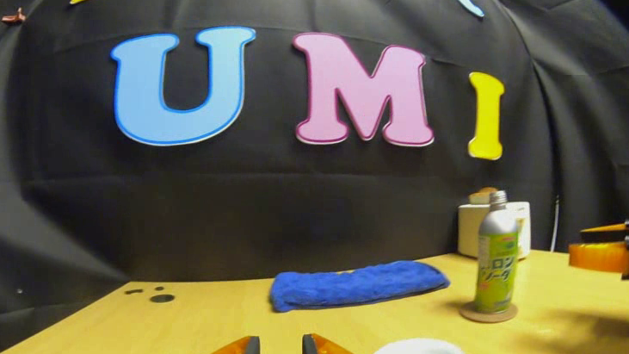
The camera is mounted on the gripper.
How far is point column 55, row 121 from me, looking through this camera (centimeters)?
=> 42.5
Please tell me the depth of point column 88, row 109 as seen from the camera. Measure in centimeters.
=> 45.4
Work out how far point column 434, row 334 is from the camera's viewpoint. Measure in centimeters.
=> 27.2
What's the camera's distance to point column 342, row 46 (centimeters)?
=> 62.0
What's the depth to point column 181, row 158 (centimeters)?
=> 53.2
